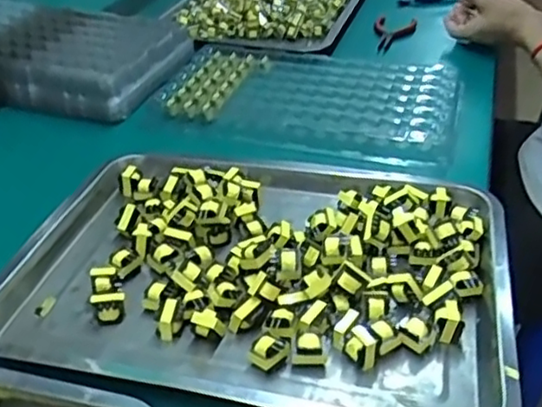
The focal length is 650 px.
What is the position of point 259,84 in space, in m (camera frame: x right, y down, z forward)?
(-0.014, -0.147, 0.802)

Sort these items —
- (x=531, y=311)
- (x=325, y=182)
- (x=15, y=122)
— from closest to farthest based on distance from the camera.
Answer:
(x=325, y=182) < (x=15, y=122) < (x=531, y=311)

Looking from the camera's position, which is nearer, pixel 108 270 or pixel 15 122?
pixel 108 270

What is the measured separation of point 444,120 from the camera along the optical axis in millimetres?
698

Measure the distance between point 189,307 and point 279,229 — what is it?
100 millimetres

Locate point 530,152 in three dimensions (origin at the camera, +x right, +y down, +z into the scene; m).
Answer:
(0.391, -0.077, 0.980)

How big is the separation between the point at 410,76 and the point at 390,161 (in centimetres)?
18.2

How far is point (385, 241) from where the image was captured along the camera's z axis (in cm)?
54.2

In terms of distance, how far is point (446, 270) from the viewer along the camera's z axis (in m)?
0.511

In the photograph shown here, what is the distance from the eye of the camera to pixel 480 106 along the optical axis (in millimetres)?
759

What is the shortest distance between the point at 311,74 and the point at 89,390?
1.699ft

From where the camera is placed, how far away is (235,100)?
75.5 centimetres

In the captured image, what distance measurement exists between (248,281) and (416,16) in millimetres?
691

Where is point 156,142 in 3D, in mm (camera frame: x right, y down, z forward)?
(-126, -68, 722)

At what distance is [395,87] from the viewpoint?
30.89 inches

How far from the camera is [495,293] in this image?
503 mm

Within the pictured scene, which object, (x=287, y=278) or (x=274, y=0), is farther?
(x=274, y=0)

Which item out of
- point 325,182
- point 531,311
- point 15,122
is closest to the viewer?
point 325,182

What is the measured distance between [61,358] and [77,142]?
406 millimetres

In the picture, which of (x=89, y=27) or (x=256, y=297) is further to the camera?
(x=89, y=27)

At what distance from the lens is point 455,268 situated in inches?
20.10

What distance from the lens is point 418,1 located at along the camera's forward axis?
42.41 inches

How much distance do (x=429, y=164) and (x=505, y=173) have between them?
1.269 feet
